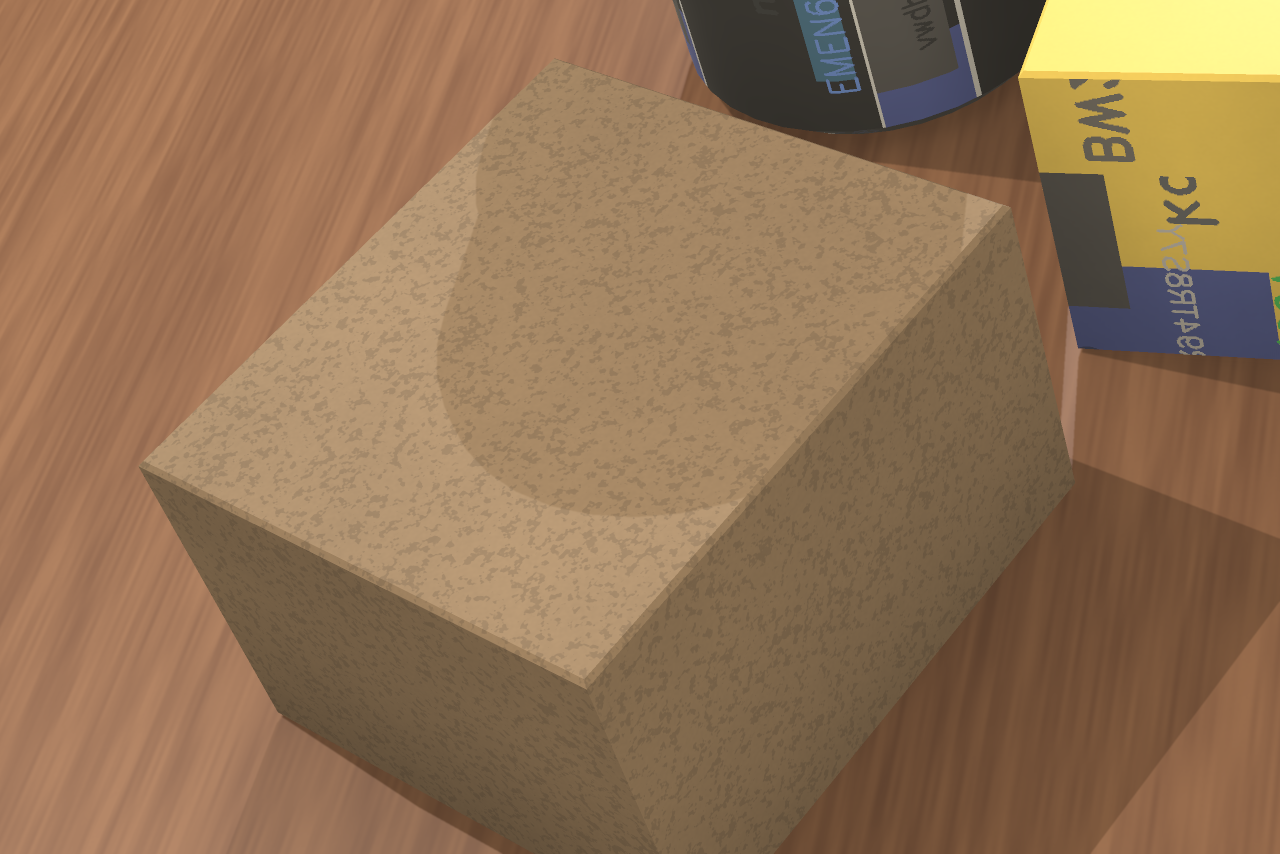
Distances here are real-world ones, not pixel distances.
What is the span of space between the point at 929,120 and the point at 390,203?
107 mm

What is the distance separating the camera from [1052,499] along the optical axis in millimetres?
463

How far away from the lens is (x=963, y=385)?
1.415 feet

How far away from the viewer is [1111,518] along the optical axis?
1.514ft

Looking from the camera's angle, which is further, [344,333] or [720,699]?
[344,333]

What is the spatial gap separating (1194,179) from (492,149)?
111mm

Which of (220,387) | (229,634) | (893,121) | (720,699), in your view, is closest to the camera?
(720,699)

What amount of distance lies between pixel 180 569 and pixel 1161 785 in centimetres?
18.1

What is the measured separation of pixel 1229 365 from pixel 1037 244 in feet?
0.15

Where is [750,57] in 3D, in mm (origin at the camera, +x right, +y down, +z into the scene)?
(20, -68, 531)

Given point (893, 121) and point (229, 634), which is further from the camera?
point (893, 121)

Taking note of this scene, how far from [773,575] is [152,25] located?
276 mm

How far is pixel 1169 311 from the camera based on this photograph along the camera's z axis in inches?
18.67

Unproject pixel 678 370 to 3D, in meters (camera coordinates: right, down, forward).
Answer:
(0.006, -0.008, 0.419)

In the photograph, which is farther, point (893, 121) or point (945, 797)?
point (893, 121)

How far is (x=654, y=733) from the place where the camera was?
398mm

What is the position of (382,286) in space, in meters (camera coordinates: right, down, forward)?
(-0.040, -0.022, 0.449)

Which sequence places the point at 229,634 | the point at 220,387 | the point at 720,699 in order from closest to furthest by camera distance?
1. the point at 720,699
2. the point at 220,387
3. the point at 229,634

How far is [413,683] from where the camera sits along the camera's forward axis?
16.74 inches

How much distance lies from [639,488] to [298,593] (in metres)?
0.06

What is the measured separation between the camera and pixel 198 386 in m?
0.54

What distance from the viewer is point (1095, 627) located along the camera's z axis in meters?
0.45

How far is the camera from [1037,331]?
443mm
